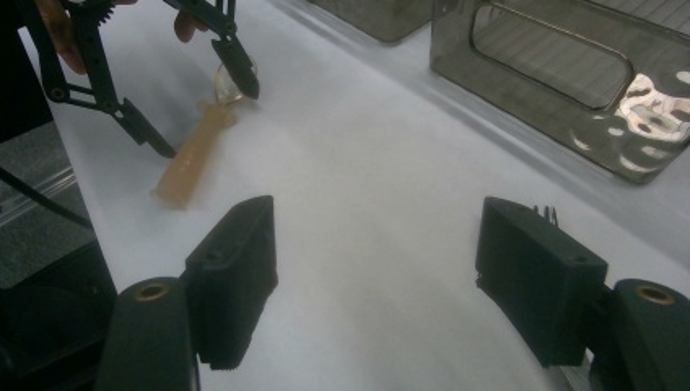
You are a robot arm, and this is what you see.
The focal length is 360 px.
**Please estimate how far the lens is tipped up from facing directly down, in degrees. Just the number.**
34

